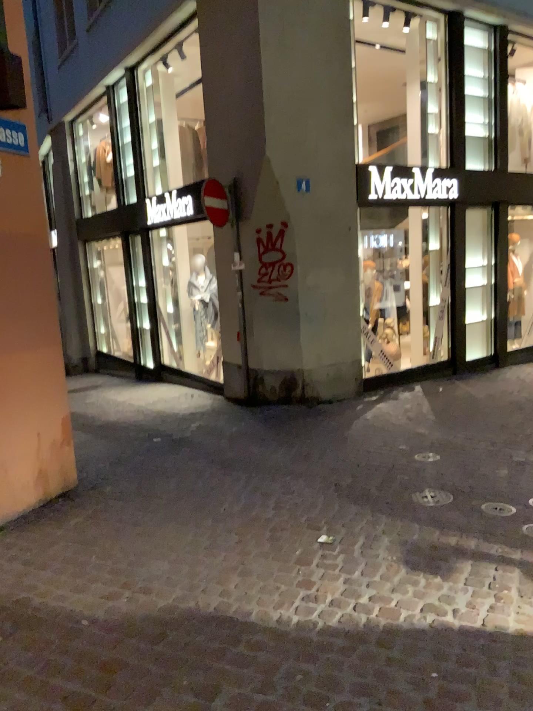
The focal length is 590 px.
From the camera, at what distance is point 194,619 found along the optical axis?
8.36 ft

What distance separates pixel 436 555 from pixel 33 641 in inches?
76.8

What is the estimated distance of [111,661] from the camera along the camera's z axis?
89.6 inches

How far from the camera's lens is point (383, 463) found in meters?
4.64

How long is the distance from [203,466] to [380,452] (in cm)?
148

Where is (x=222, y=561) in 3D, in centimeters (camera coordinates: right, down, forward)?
(-23, 111, 308)

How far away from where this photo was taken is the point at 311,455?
492cm

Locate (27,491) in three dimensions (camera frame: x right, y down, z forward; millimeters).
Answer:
(-1549, 938, 3855)

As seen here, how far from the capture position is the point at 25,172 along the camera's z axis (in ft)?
12.6

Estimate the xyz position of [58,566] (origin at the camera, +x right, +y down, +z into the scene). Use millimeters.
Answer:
(-1062, 1122, 3033)

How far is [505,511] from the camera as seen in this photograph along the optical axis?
3641mm

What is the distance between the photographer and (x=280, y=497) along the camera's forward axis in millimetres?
4012

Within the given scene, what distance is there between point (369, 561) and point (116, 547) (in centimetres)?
137

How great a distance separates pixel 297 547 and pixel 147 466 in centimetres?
182

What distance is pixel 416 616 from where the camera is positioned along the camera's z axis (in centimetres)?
252

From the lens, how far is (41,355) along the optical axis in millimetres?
3996

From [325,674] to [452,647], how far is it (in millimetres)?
527

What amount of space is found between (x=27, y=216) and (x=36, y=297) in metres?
0.53
